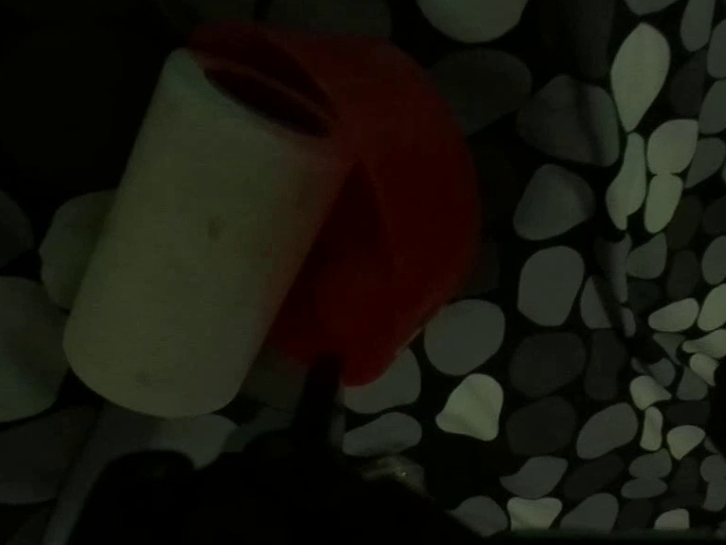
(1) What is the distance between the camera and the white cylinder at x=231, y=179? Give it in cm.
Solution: 18.2
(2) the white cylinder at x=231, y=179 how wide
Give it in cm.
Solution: 5.5
